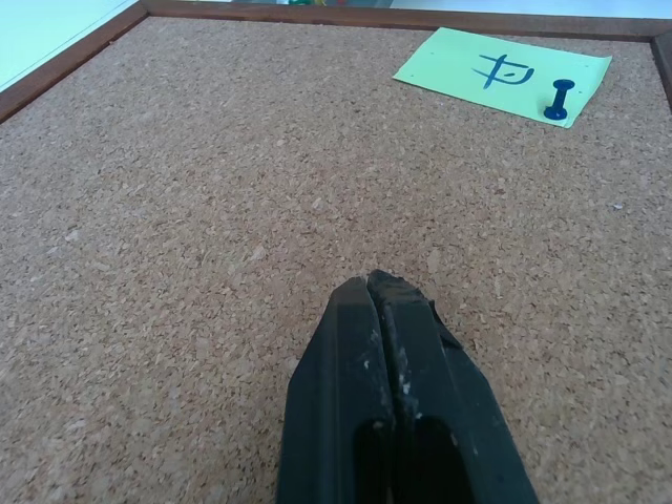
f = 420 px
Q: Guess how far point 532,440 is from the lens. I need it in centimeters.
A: about 8.2cm
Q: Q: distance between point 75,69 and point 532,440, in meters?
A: about 0.247m
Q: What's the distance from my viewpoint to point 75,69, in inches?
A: about 8.0in
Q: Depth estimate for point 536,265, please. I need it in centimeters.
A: about 10.8cm
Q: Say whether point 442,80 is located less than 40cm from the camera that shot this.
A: yes
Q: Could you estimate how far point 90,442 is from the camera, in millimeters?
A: about 88mm
